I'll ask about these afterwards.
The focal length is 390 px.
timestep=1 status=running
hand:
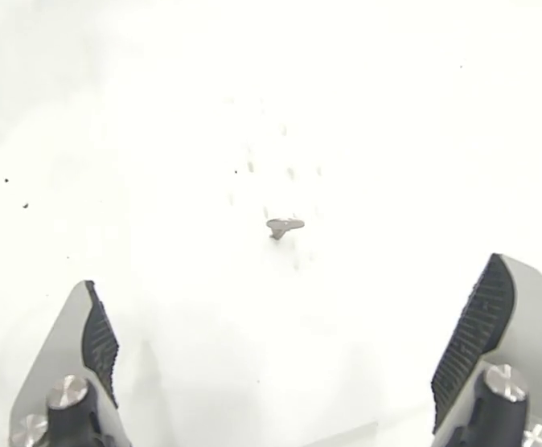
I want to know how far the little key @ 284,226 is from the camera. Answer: About 22.7 centimeters
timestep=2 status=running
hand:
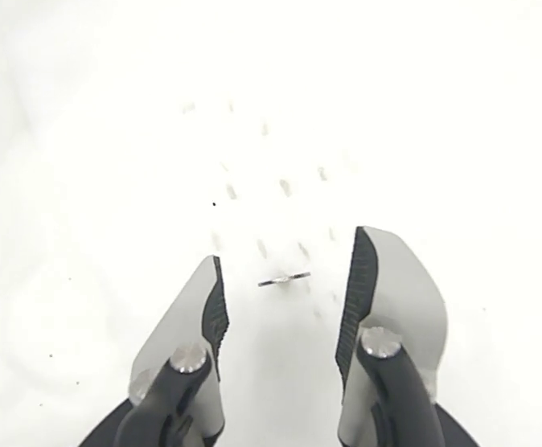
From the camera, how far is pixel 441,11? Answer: About 18.8 centimeters
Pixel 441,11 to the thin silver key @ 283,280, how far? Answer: About 14.7 centimeters
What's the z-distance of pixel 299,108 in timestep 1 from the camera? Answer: About 26.1 centimeters
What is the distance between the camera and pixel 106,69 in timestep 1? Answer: About 26.5 centimeters
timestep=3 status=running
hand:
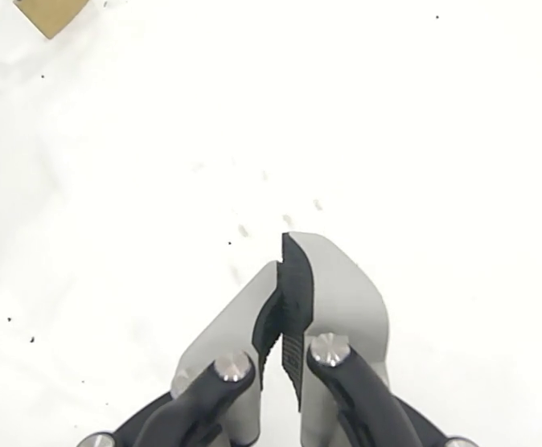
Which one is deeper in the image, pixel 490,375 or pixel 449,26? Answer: Pixel 449,26
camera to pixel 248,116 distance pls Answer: About 23.0 centimeters
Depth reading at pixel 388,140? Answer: About 20.9 centimeters
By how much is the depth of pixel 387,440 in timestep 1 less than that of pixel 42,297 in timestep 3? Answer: 3.0 centimeters
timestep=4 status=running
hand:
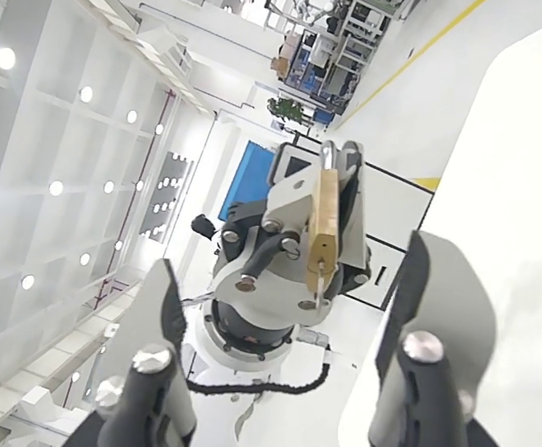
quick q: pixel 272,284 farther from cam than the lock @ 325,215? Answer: Yes
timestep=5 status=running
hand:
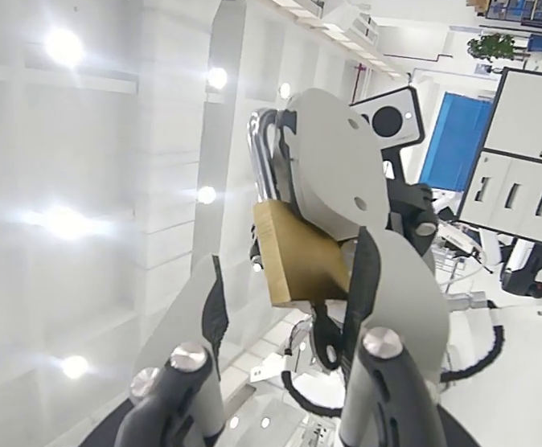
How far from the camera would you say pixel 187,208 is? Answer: About 370.7 centimeters
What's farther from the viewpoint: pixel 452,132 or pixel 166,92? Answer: Pixel 166,92
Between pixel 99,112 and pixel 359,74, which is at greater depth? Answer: Pixel 359,74
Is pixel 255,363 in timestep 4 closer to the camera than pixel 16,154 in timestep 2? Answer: No
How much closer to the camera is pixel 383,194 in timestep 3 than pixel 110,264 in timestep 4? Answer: 533.8 centimeters
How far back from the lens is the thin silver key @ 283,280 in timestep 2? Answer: About 16.7 centimeters
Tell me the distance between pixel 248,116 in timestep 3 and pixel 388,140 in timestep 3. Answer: About 8.1 centimeters
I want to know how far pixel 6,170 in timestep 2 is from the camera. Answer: About 20.3 centimeters
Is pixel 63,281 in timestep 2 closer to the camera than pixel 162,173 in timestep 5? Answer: Yes
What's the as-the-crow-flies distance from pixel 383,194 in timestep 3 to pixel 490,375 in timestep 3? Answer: About 9.8 centimeters
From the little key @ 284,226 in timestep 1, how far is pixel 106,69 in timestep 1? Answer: About 16.6 centimeters
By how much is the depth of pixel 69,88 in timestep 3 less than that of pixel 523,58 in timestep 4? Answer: 16.2 centimeters
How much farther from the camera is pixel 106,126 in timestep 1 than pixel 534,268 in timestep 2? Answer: 9.2 centimeters
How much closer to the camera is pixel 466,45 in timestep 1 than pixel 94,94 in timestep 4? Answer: 394.2 centimeters
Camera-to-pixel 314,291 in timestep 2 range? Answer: About 16.5 centimeters
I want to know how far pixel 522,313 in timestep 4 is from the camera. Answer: About 29.5 centimeters
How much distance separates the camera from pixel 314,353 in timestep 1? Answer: About 20.4 centimeters
